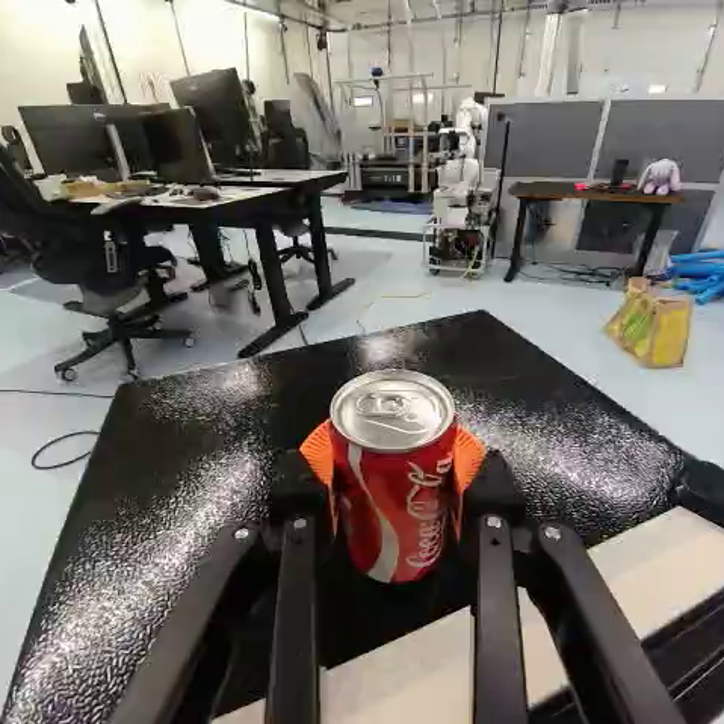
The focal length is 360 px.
the yellow bag at (653, 327) span across: 0.4 m
front-most of the yellow bag at (653, 327), the desk at (260, 210): the desk
closer: the office chair at (50, 233) or the pale strip at (676, 569): the pale strip
